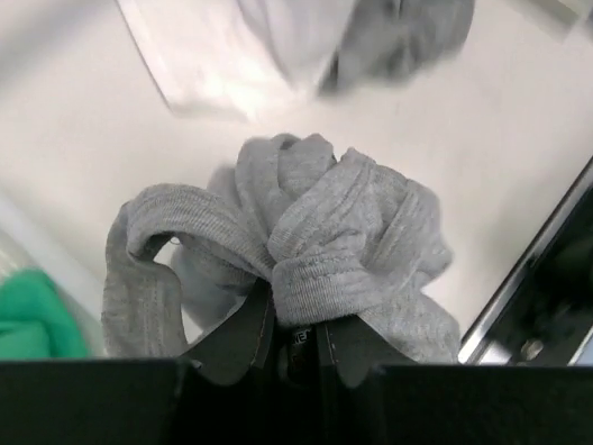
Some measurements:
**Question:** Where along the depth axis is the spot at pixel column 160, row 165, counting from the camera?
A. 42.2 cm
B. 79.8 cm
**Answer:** A

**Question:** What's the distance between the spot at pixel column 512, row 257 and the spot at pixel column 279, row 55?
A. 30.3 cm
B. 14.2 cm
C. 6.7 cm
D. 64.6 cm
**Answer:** A

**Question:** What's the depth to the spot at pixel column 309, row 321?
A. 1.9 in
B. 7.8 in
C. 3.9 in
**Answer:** C

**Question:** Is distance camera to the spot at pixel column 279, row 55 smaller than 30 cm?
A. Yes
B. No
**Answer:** B

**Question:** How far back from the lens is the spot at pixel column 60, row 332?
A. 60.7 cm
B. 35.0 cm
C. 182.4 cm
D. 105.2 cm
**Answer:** B

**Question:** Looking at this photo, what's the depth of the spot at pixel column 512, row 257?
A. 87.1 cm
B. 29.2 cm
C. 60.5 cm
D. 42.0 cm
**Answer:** D

